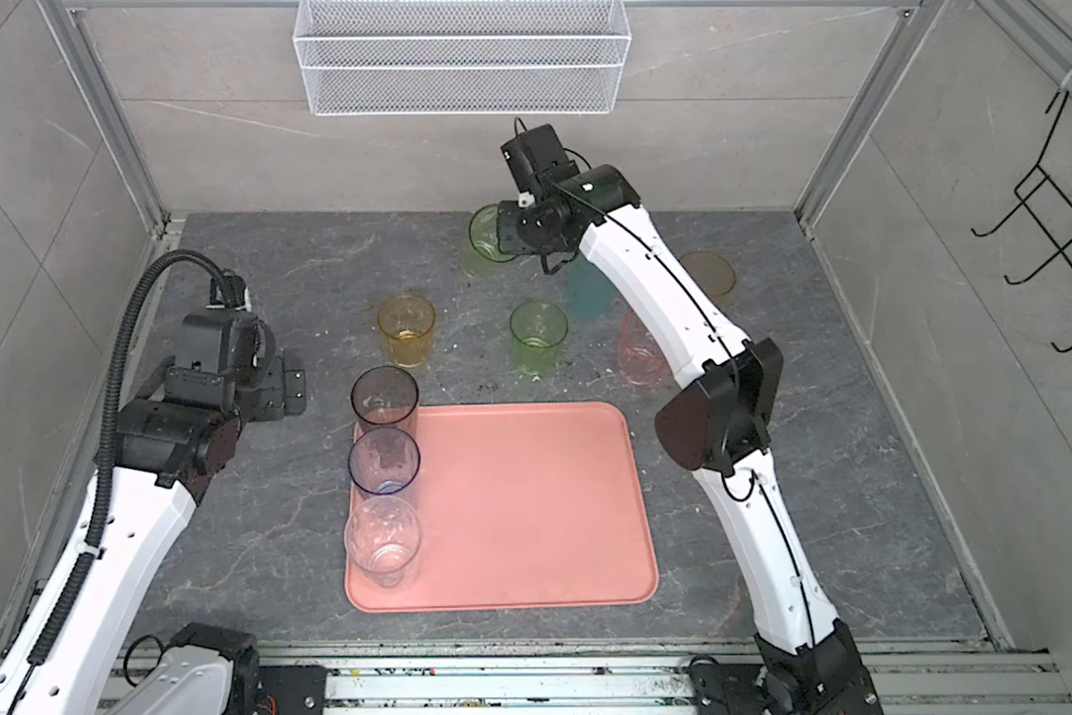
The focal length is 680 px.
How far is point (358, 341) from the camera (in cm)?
107.1
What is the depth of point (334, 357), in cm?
104.7
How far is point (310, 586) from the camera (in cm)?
83.1
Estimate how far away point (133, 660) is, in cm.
75.6
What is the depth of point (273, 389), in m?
0.692
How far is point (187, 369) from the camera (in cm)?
55.9
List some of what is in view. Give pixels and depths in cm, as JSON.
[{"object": "dark grey tall glass", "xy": [380, 390], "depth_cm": 85.1}, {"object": "blue tall glass", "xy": [382, 463], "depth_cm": 86.0}, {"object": "green short glass", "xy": [537, 335], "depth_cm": 104.7}]
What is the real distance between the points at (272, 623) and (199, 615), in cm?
8.9
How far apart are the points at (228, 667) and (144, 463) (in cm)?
27.3
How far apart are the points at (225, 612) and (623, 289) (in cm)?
60.2
